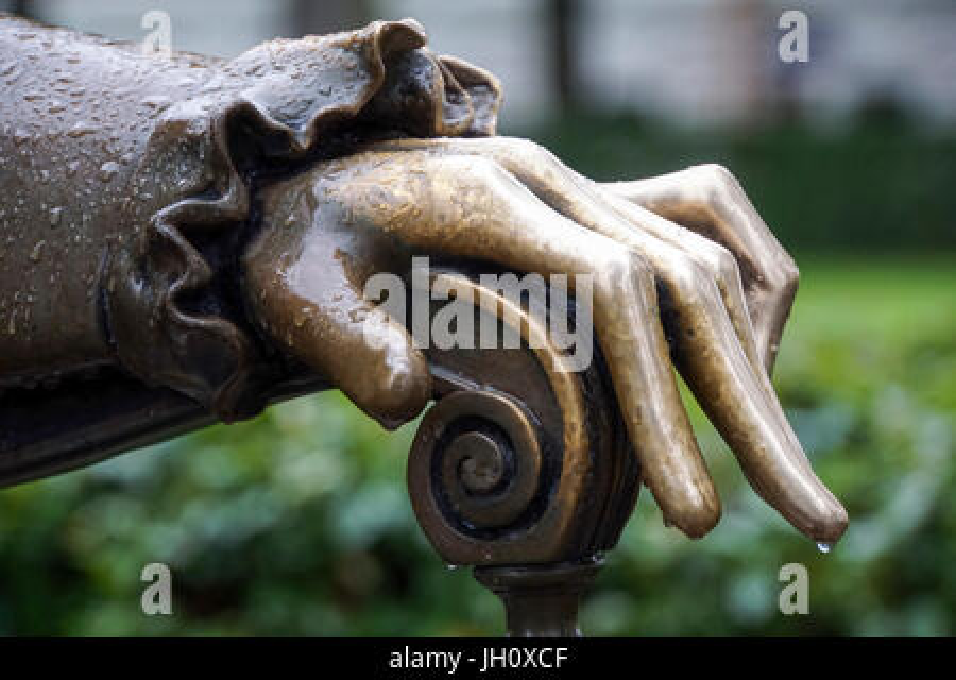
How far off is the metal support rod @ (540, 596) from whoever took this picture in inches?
26.1 in

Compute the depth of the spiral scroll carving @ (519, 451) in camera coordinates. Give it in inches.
25.1 in

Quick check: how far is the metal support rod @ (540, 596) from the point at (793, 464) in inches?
3.3 in

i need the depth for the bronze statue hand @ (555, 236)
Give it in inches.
24.9 in

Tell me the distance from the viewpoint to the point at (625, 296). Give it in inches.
24.5 in

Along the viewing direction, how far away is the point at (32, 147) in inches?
27.9 in

